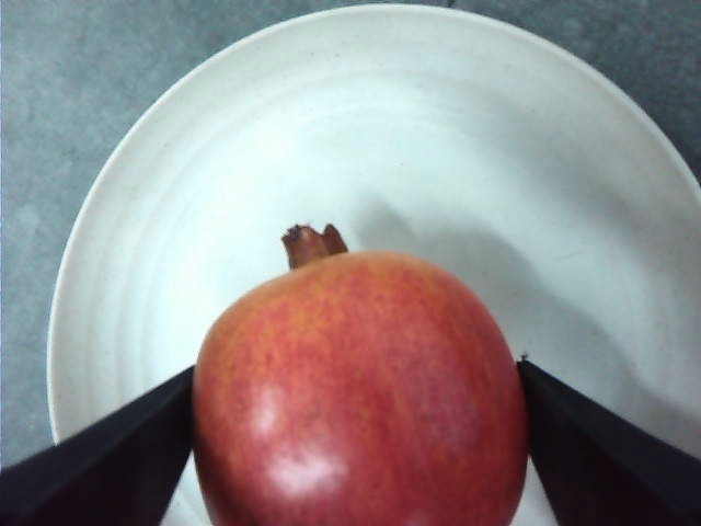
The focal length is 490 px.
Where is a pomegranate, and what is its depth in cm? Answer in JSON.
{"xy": [358, 395], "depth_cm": 8.5}
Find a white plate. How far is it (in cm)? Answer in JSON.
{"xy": [454, 141], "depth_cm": 16.0}
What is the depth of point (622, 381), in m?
0.141
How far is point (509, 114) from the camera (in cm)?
15.3
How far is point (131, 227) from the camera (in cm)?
17.9
